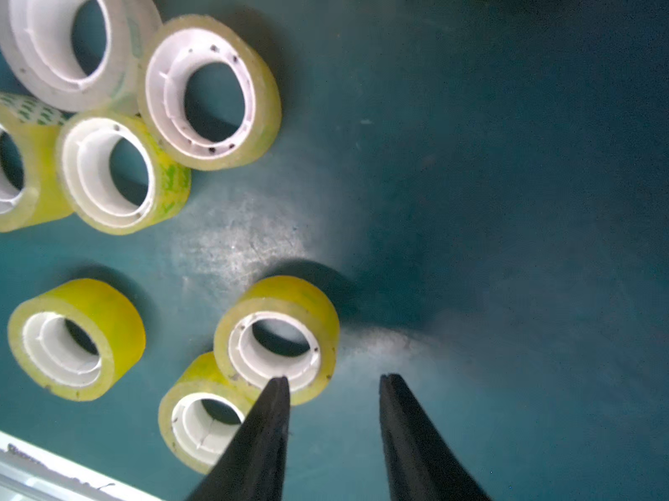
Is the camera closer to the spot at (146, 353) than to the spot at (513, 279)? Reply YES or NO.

NO

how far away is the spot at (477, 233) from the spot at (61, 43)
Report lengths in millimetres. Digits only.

164

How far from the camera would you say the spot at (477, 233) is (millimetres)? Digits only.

109

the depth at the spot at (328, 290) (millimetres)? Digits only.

120

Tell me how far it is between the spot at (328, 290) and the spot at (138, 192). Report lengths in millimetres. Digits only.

89

